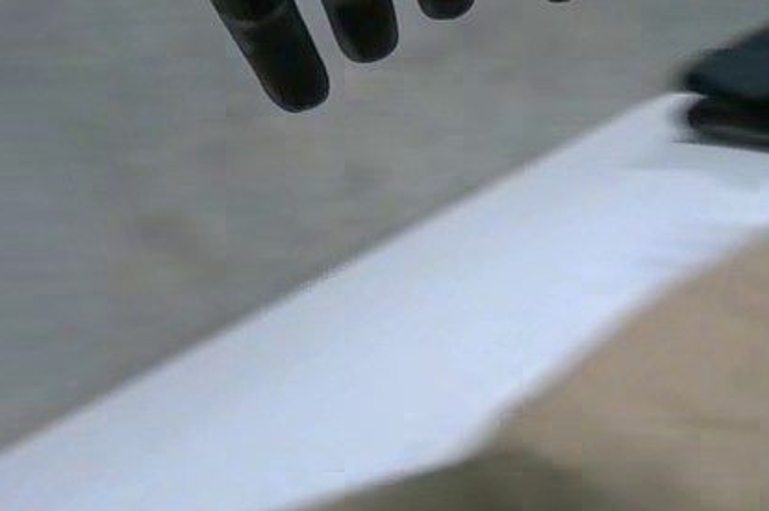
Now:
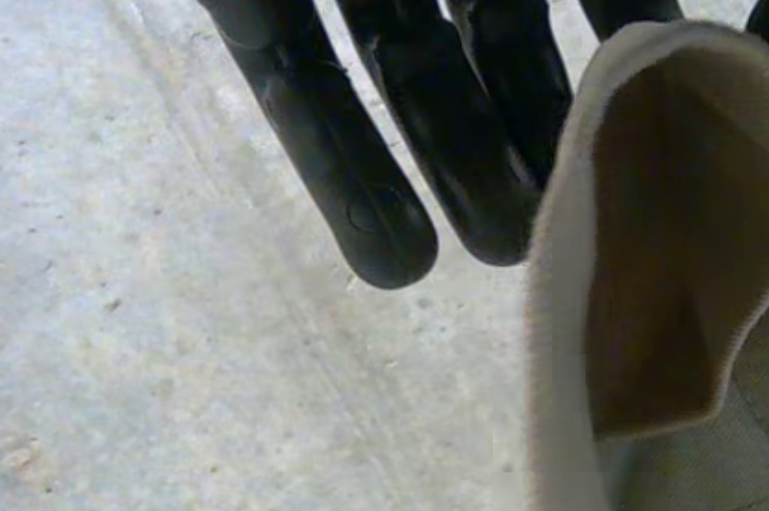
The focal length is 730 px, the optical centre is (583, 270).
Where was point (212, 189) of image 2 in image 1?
out of view
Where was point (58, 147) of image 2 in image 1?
out of view
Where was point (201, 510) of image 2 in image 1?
out of view
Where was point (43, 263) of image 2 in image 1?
out of view
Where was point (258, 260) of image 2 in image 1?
out of view
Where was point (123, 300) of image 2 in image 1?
out of view
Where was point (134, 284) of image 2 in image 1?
out of view
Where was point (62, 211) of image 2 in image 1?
out of view
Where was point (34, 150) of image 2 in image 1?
out of view
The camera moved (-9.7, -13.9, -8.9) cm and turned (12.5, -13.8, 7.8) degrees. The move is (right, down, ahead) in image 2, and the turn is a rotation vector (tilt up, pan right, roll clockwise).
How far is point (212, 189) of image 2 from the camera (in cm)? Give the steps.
Match in image 1: out of view, so can't triangulate
Estimated depth ≈ 69.0 cm
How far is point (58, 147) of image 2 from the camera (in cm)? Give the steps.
Match in image 1: out of view, so can't triangulate
Estimated depth ≈ 63.7 cm
